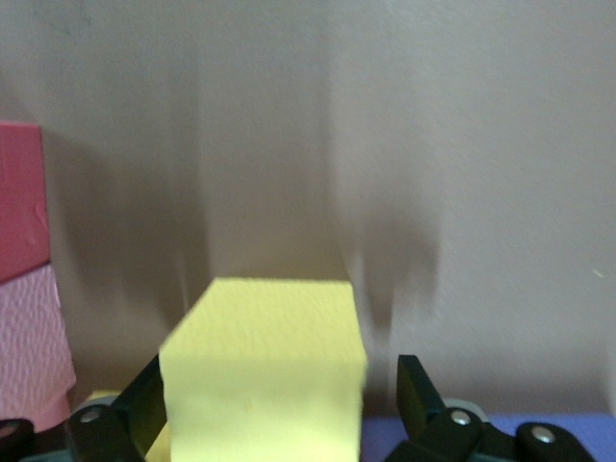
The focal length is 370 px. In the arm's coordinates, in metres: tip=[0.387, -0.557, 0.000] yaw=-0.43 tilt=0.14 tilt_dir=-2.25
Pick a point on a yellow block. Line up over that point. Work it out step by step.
Yellow block: pixel (265, 372)
Spot straight below the gripper: (289, 364)
Gap right in the image: about -0.001 m
Gap up in the image: about 0.035 m (measured in the arm's xy plane; from this camera angle, the point appears below the landing spot)
Image right, in the arm's axes = (cos(yaw), sin(yaw)) = (cos(-0.43), sin(-0.43)) = (0.909, -0.417)
Image up, in the arm's axes = (-sin(yaw), cos(yaw)) = (0.417, 0.909)
Move = gap right * image right + gap up * image up = -0.001 * (0.909, -0.417) + 0.035 * (0.417, 0.909) = (0.014, 0.032) m
Goal = tip + move = (0.387, -0.557) + (0.014, 0.032) = (0.401, -0.525) m
Length of the move = sqrt(0.014^2 + 0.032^2) = 0.035 m
Lined up to begin with (within 0.02 m)? 0.035 >= 0.02, so no
